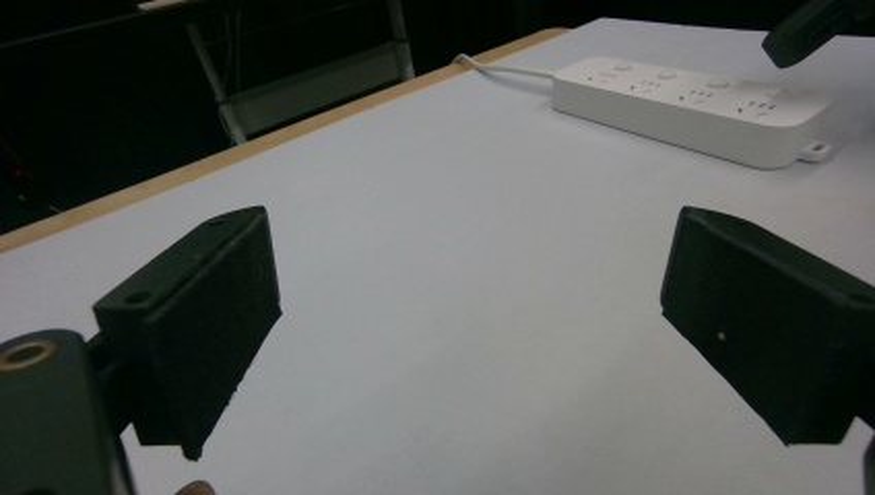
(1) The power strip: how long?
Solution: roughly 19.8 cm
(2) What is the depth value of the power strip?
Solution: roughly 29.3 cm
